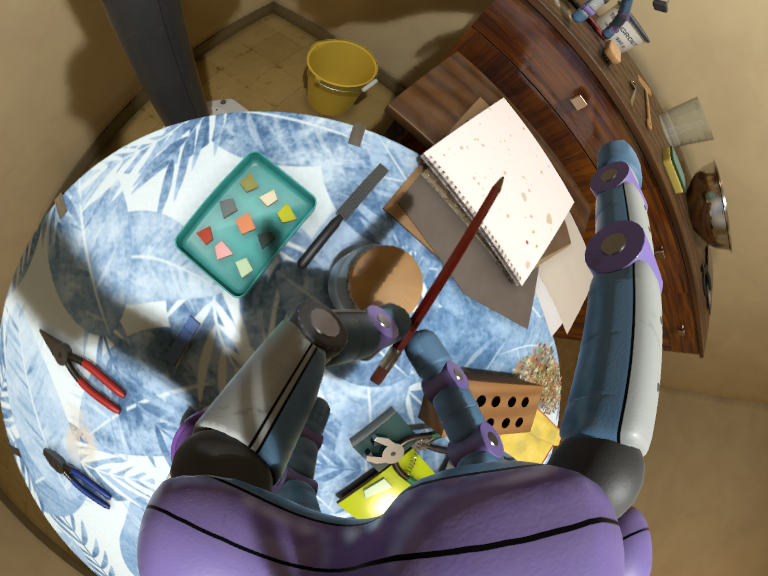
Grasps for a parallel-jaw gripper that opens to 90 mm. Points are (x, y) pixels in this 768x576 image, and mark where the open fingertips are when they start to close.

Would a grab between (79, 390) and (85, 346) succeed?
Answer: Yes

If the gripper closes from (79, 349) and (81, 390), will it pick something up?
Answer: Yes

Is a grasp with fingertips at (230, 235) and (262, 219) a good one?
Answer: Yes

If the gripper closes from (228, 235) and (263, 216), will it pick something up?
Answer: Yes

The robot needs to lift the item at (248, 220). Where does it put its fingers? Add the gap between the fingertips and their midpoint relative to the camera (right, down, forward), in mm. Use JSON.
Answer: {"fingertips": [[229, 232], [261, 216]], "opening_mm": 44, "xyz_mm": [-167, -77, 320]}

